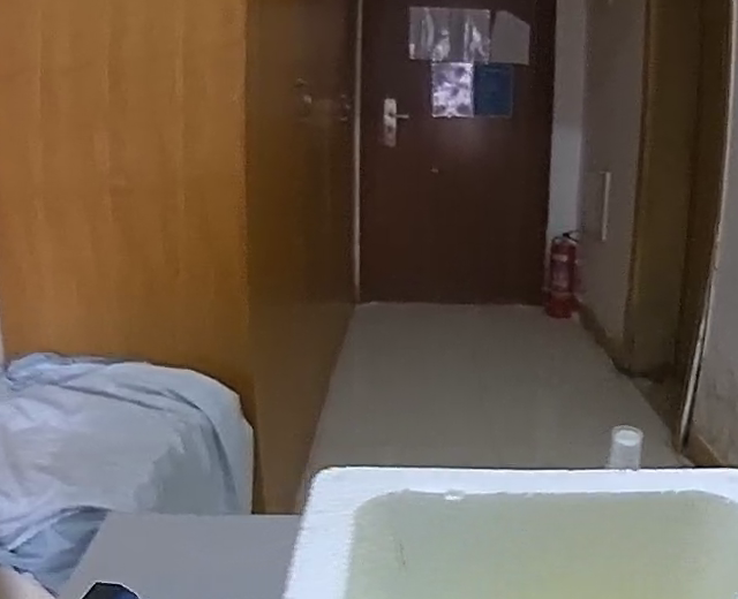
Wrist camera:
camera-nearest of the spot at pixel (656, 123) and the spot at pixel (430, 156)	the spot at pixel (656, 123)
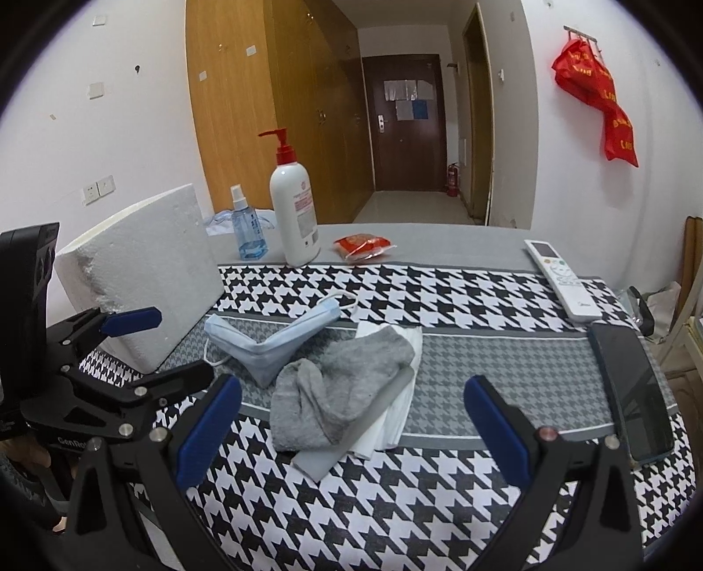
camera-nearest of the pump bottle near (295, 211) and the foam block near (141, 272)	the foam block
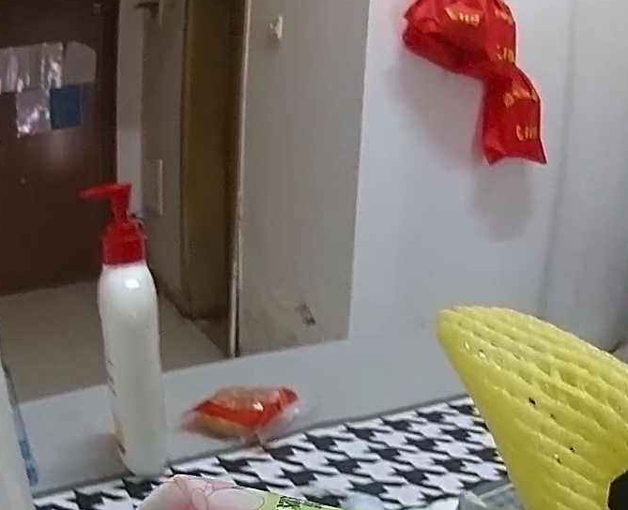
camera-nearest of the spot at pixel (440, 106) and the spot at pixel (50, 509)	the spot at pixel (50, 509)
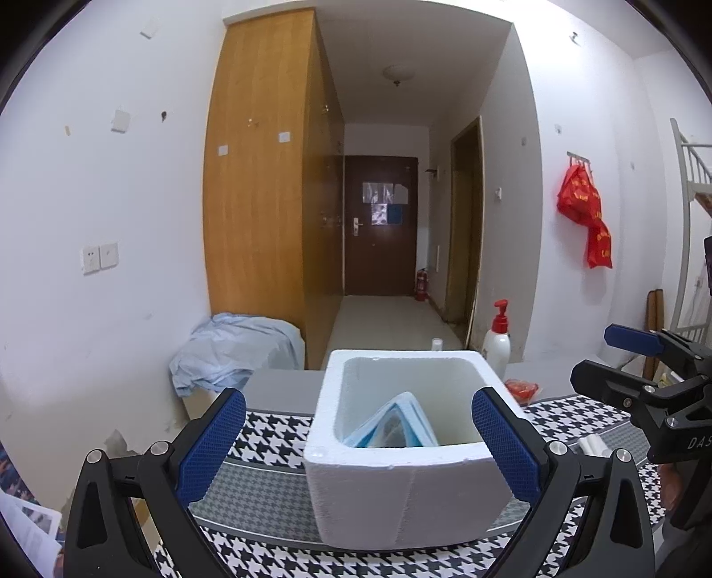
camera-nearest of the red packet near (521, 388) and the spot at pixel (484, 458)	the spot at pixel (484, 458)
